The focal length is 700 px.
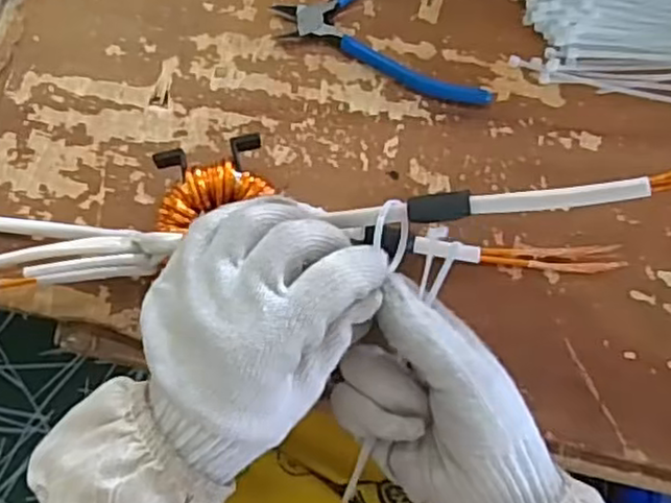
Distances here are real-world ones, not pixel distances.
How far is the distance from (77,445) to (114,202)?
15.9 centimetres

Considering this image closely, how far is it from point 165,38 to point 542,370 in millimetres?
317

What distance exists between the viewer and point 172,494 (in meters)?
0.321

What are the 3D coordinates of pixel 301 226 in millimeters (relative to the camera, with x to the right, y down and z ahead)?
(-16, -12, 321)

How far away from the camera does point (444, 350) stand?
0.344 meters

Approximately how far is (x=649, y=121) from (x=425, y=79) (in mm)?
147

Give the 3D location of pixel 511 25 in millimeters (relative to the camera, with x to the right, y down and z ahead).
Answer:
(120, -155, 473)

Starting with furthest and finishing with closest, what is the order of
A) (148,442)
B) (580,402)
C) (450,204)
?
(580,402) > (450,204) > (148,442)

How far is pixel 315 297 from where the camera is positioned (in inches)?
12.03

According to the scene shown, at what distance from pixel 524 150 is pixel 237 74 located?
0.193 meters

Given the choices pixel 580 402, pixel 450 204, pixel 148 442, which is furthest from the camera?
pixel 580 402

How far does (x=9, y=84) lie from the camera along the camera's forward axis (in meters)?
0.442

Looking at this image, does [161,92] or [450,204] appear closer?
[450,204]

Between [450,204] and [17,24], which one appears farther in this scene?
[17,24]

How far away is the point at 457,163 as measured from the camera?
45.1 cm

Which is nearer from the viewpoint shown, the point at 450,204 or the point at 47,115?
the point at 450,204

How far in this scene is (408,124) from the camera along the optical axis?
45.3 centimetres

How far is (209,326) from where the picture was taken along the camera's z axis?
1.019 feet

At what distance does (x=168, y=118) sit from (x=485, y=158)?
20.6 cm

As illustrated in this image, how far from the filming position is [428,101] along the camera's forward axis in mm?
457

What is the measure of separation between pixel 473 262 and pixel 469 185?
5.1 centimetres

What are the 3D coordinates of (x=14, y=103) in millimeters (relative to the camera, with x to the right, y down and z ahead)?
(-211, -97, 439)

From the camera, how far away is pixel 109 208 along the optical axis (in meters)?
0.431
